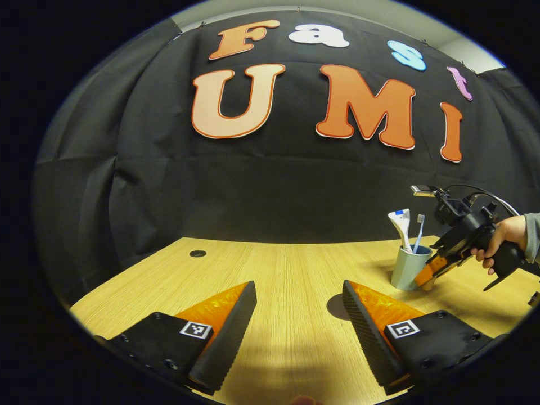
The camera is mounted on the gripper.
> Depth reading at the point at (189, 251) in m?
0.554 metres
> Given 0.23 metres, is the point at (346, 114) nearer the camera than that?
nope
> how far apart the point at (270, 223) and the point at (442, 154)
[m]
0.754 metres
